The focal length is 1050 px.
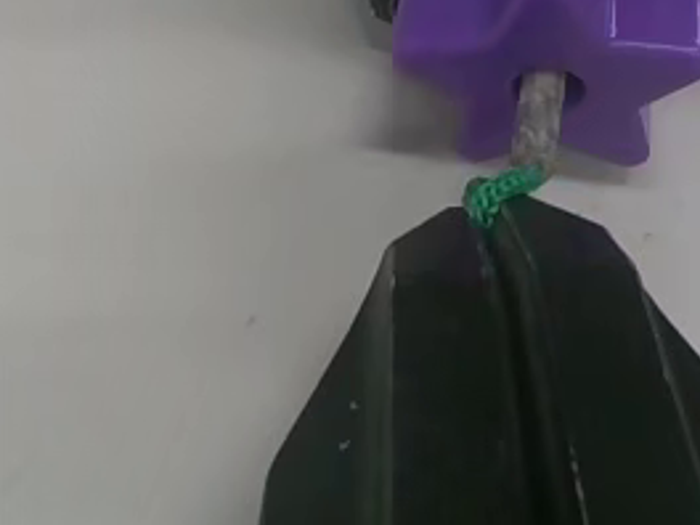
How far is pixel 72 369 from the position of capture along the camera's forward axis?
0.349 ft

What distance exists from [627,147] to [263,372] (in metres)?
0.046

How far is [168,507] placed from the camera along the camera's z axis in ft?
0.330

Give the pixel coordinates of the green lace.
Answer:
[499, 192]

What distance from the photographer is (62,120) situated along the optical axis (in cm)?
12.0

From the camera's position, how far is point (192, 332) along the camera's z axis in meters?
0.108

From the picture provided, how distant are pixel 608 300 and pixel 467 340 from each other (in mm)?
11

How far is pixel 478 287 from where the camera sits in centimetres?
7.9

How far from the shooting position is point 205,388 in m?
0.106

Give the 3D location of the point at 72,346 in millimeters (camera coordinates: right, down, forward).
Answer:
(-28, 8, 108)

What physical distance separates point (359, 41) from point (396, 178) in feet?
0.067

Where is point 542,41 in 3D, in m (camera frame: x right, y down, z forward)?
(0.019, -0.022, 0.100)

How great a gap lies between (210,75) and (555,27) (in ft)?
0.146

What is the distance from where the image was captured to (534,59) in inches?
4.03

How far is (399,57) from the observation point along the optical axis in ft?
0.347
